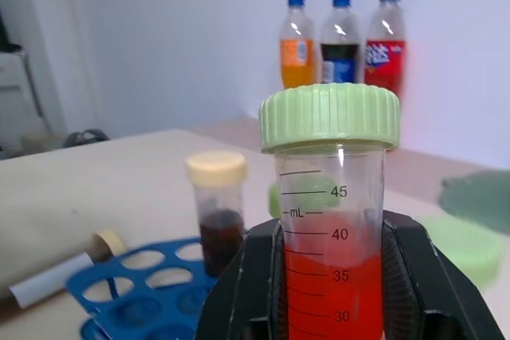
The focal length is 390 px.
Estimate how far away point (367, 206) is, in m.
0.09
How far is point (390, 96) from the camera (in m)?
0.08
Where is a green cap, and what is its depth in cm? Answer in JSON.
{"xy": [326, 111], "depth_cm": 7.6}
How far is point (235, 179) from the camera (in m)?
0.22
